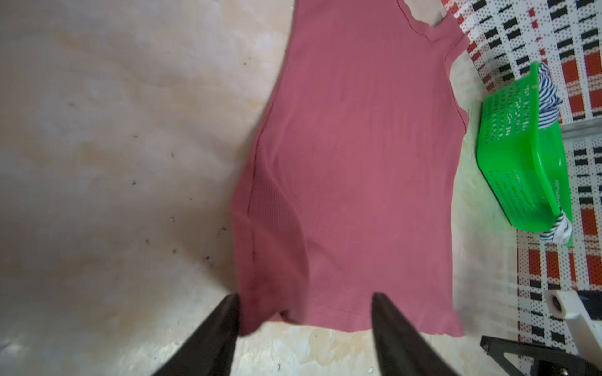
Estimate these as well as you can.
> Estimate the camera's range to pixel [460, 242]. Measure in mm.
~372 mm
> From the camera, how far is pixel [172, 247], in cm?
~13.0 cm
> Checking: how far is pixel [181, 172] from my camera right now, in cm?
~13.5 cm
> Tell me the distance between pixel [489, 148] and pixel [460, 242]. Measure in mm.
~202 mm
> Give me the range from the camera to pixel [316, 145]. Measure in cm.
~20.0 cm
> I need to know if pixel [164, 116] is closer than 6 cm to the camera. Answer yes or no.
No
